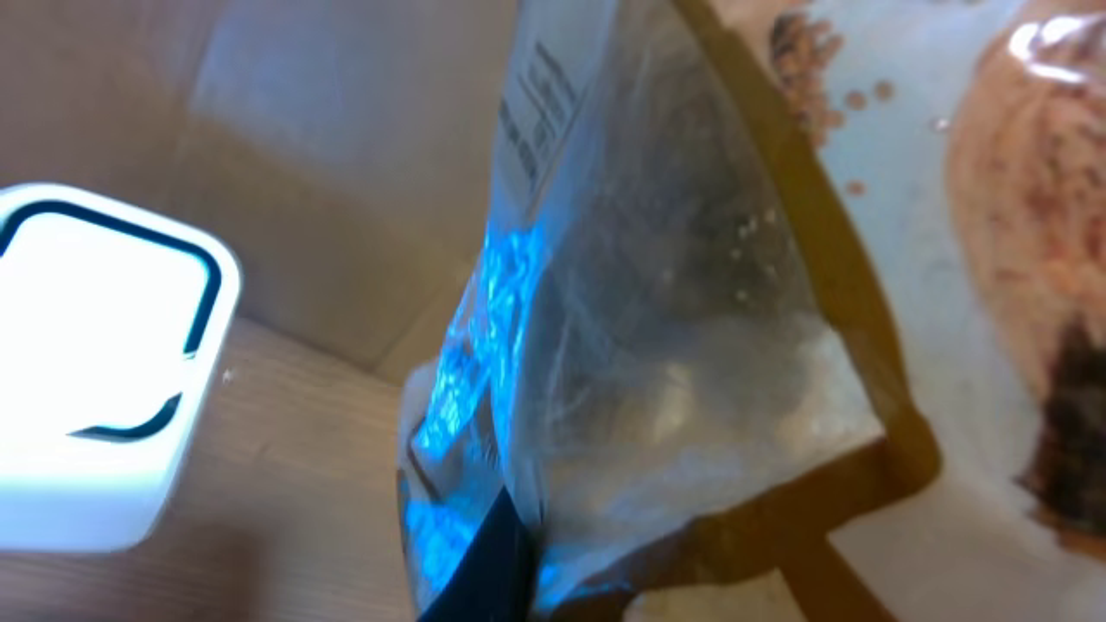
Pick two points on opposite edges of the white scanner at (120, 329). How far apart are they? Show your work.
Real span ≈ 14.7 cm
Edge pixels: (120, 203), (120, 548)
Span in pixels = 548 - 203 = 345 px
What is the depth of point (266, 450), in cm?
29.8
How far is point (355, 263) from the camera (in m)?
0.314
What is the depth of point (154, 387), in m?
0.215
